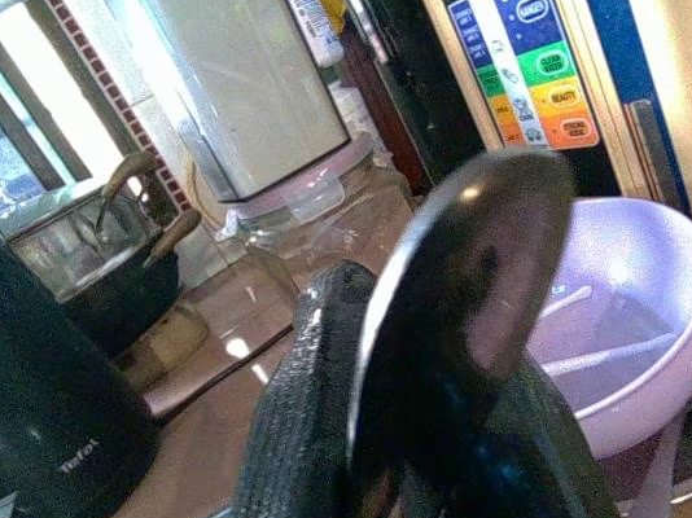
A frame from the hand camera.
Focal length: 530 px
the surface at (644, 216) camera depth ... 23.8 cm
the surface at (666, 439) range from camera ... 19.5 cm
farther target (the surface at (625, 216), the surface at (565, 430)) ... the surface at (625, 216)
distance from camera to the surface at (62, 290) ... 49.8 cm
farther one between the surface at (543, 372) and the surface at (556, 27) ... the surface at (556, 27)
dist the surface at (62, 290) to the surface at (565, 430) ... 52.6 cm
